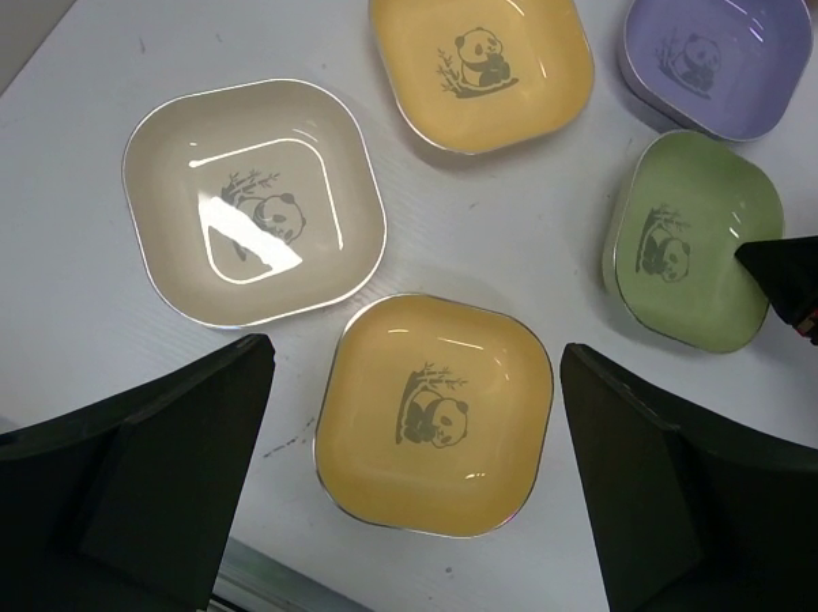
Looking at the fingertips, which is closer: the green dish at <694, 203> or the cream plate at <259, 211>? Reply in plain English. For the green dish at <694, 203> versus the cream plate at <259, 211>, the item nearer the tool tip is the cream plate.
Is the lilac dish at <717, 34> on the left or right of the gripper as seen in the photo? Reply in plain English. From the hand's current position, the lilac dish at <717, 34> is to the right.
gap between jaw tips and the yellow plate at <482, 41>? Reply in plain English. Right now, the yellow plate at <482, 41> is 12.3 in from the gripper tips.
Robot, how far forward along the gripper's axis is the lilac dish at <717, 34> from your fingertips? Reply in plain English. The axial distance from the jaws to the lilac dish at <717, 34> is 13.8 in.
